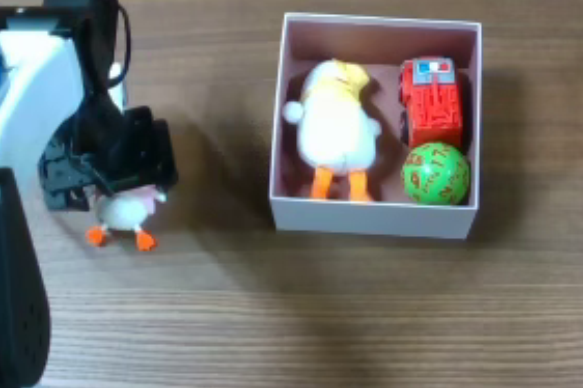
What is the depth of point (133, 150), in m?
0.834
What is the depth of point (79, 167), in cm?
80.8
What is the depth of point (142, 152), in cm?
83.3
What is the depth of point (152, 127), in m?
0.842
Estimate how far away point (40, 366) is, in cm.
53.7
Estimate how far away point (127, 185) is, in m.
0.837
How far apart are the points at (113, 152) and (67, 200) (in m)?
0.082
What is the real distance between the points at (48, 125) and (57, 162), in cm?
21.9
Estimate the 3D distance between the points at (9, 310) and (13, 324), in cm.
0.8
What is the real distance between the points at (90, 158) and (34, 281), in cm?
28.1
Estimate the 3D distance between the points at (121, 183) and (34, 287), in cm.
31.2
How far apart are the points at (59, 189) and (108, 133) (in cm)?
7.9
